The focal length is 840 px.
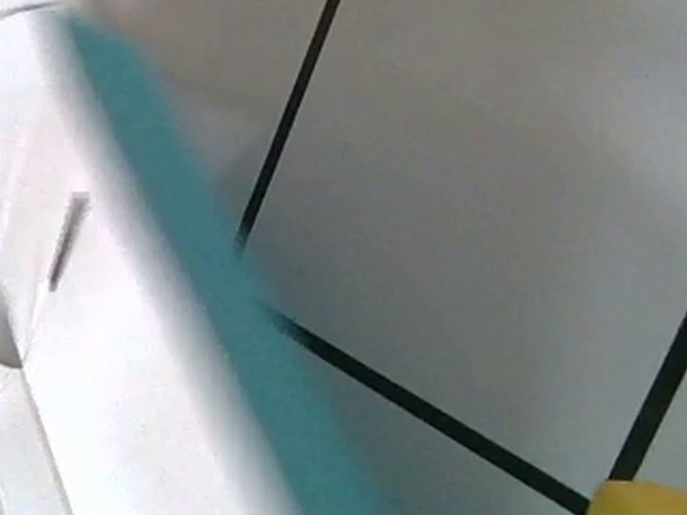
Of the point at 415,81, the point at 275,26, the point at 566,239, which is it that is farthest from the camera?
the point at 275,26

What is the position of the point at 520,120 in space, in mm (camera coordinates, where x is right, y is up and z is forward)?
(35, 28, 173)

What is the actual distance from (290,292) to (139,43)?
0.299 feet

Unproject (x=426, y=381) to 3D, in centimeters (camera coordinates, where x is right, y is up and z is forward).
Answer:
(1.7, -2.6, 17.9)

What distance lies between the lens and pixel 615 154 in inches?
6.40

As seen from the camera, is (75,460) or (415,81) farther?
(75,460)

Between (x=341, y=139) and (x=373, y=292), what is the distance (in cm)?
3.6

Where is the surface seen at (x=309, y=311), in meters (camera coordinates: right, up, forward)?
(-0.008, -0.012, 0.196)

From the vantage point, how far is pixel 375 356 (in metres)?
0.186

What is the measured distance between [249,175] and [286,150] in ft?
0.040

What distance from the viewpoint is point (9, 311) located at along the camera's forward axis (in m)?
0.251

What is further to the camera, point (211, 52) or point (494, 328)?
point (211, 52)

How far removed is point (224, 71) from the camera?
0.216m

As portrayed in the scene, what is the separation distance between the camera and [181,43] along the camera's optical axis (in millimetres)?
225

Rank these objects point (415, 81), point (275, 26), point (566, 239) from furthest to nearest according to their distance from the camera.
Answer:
1. point (275, 26)
2. point (415, 81)
3. point (566, 239)

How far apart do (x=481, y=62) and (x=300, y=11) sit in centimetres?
5.1

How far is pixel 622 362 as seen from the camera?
0.521 ft

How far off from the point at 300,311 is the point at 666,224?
0.263 feet

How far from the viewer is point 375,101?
191mm

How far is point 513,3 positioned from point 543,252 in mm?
52

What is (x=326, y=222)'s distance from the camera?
19.6cm

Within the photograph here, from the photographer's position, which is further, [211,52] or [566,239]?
[211,52]

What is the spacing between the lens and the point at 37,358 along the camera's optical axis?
23.8 centimetres
